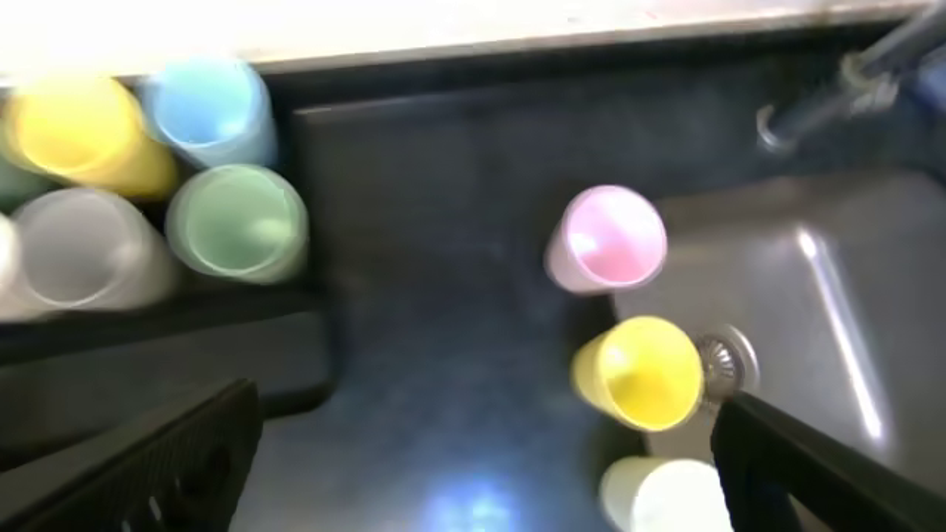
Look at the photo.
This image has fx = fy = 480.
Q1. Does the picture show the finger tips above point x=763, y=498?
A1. Yep.

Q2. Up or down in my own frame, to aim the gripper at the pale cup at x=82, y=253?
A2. In the gripper's own frame, pointing straight at the pale cup at x=82, y=253 requires the gripper to move down.

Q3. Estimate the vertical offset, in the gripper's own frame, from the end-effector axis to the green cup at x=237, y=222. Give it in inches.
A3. The gripper's vertical error to the green cup at x=237, y=222, expressed in its own frame, is 1.9 in down.

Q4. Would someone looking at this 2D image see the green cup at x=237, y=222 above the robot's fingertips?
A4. Yep.

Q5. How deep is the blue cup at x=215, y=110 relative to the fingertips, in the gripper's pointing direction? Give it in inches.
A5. It's 11.0 in.

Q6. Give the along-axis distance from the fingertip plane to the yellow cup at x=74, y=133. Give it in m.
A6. Close to 0.239 m.

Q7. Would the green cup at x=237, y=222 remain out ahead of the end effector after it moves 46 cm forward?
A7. nope

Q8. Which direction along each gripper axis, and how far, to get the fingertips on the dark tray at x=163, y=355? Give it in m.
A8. Shift 0.243 m left, 0.149 m down and 0.209 m forward.

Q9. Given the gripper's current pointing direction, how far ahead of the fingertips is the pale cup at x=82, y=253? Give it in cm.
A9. Around 20.3 cm to go.

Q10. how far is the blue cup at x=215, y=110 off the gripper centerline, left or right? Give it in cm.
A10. About 19.9 cm left.

